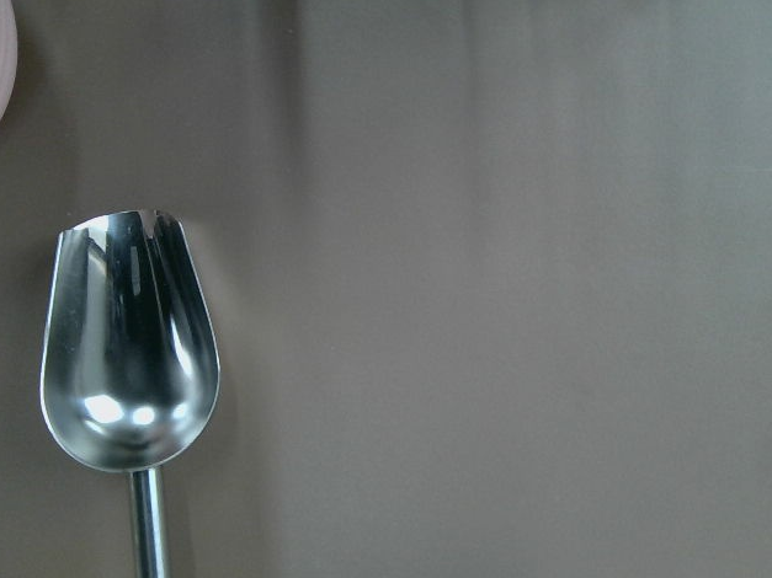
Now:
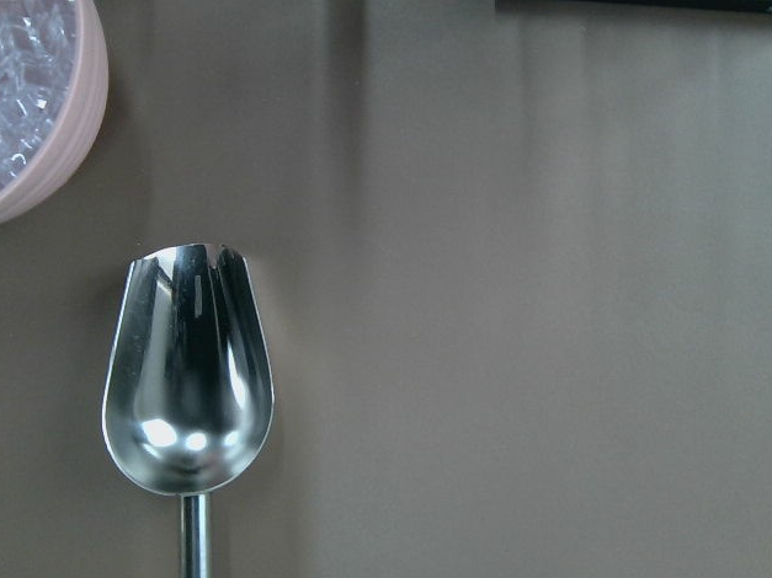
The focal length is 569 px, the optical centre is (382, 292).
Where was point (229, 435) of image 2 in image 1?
[178, 408]
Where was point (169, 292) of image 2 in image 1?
[102, 263]
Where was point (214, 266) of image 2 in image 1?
[151, 235]
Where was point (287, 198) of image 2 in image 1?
[224, 158]
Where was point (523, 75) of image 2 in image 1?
[466, 16]
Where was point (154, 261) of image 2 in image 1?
[85, 231]
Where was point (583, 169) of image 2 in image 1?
[531, 114]
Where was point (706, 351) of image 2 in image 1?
[659, 295]
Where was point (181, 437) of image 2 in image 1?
[127, 412]
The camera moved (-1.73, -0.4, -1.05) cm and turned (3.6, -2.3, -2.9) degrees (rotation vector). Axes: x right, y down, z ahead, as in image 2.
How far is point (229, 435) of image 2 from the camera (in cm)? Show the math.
Same point in image 1: (178, 408)
Lens distortion: small
Without the rotation = (178, 408) rotated by (-3.6, 2.3, 2.9) degrees = (194, 434)
Shift in x = 194 - 229 = -35 px
Pixels from centre = 194 - 382 = -188 px
Depth = (focal length × move right - pixels from centre × move ahead) / shift = (569 × (-1.73) - (-188) × (-1.05)) / (-35) = (-984.37 - 197.4) / (-35) = -1181.77 / (-35) = 33.8 cm
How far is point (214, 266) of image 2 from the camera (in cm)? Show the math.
Same point in image 1: (151, 235)
Lens distortion: small
Without the rotation = (151, 235) rotated by (-3.6, 2.3, 2.9) degrees = (180, 261)
Shift in x = 180 - 214 = -34 px
Pixels from centre = 180 - 382 = -202 px
Depth = (focal length × move right - pixels from centre × move ahead) / shift = (569 × (-1.73) - (-202) × (-1.05)) / (-34) = (-984.37 - 212.1) / (-34) = -1196.47 / (-34) = 35.2 cm
